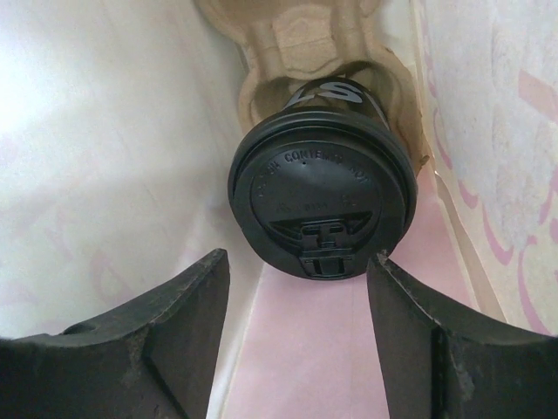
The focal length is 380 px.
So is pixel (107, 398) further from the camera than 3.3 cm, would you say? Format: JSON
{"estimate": true}
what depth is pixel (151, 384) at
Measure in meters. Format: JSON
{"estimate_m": 0.074}
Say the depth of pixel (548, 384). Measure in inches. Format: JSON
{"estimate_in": 1.6}
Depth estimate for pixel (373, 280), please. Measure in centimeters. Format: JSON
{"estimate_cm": 13.1}
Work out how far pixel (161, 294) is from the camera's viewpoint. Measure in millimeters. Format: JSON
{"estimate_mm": 100}
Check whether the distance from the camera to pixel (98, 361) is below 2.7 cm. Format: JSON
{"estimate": false}
